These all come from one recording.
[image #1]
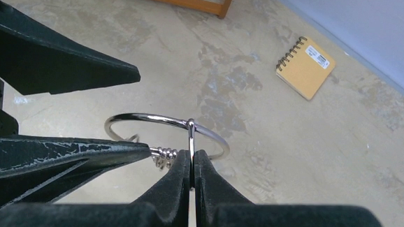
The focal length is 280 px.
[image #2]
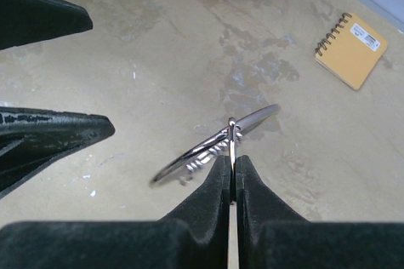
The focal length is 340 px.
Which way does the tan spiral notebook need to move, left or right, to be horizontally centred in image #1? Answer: Left.
